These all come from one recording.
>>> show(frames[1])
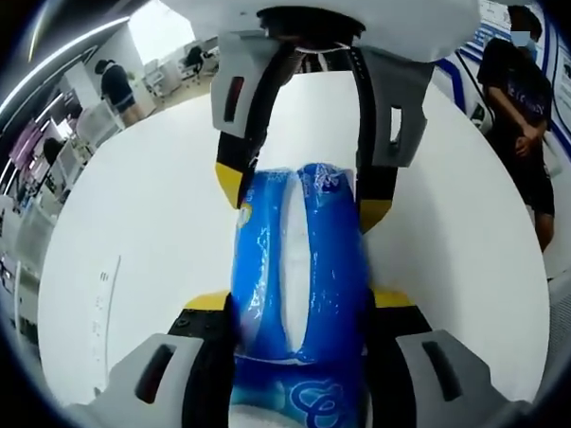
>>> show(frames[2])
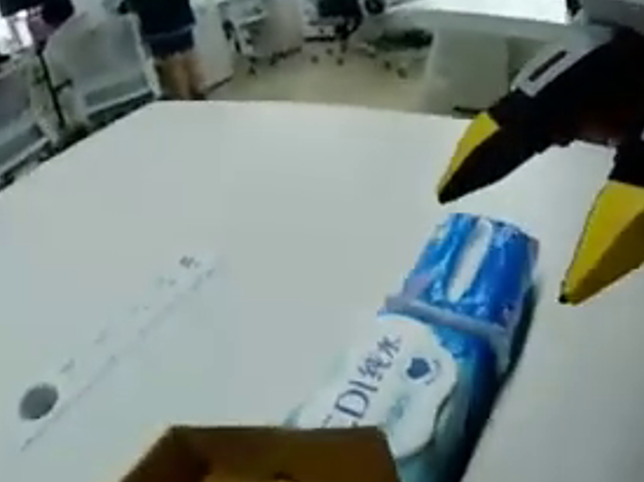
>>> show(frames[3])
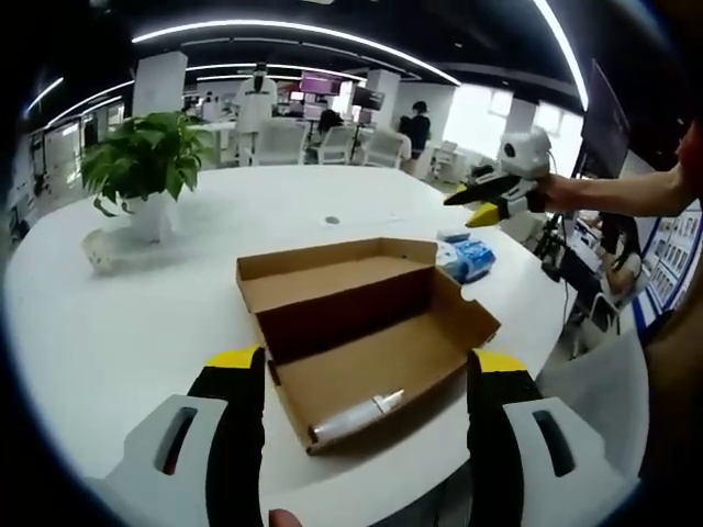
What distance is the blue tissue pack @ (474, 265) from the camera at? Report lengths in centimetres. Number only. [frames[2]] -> 36.3
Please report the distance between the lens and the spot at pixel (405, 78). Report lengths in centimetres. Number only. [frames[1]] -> 5.7
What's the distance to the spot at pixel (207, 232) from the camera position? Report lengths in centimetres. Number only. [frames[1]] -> 19.5
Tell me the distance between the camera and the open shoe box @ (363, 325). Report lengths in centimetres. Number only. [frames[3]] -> 35.4
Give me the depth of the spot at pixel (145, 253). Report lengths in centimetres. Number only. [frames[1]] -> 19.7
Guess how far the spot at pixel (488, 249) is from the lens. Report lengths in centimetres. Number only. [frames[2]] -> 37.8
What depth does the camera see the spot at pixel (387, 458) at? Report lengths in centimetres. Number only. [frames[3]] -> 19.9
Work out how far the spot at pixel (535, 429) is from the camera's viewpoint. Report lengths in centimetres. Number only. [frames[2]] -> 30.2
